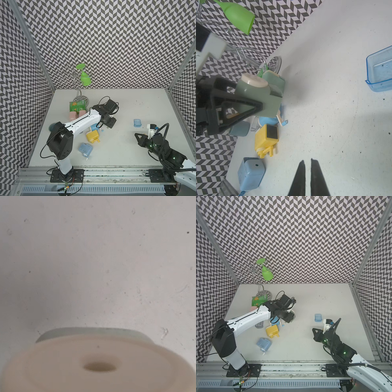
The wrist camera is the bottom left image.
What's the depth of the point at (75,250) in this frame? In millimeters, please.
216
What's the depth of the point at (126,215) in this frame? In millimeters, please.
219
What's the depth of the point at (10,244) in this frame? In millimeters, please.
213
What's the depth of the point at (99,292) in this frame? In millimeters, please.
217
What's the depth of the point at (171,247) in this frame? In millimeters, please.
221
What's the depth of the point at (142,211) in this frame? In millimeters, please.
220
